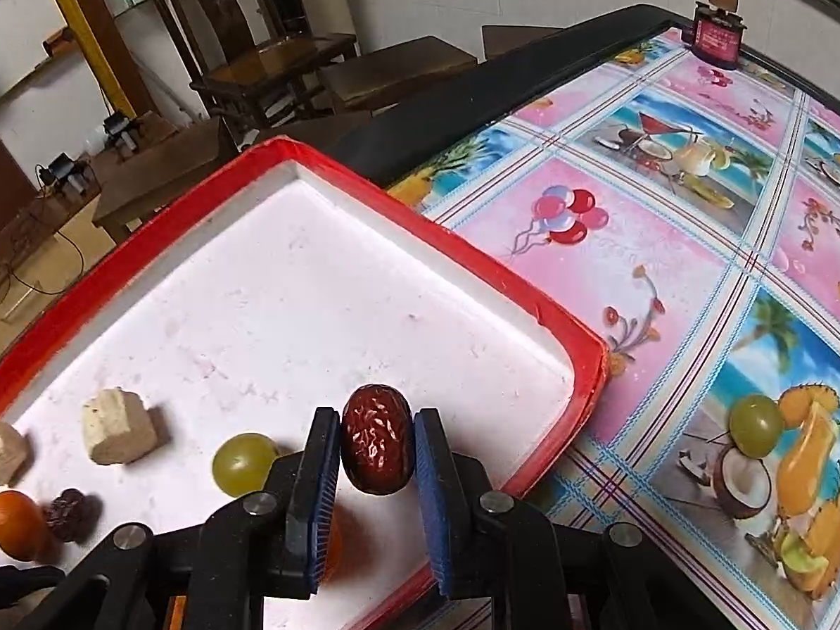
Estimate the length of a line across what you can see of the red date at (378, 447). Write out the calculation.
Real size ≈ 3.3 cm
Edges: (378, 383), (378, 495)
Size in the image = 495 - 383 = 112 px
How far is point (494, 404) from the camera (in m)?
0.155
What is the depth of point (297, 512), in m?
0.077
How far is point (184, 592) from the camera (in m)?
0.066
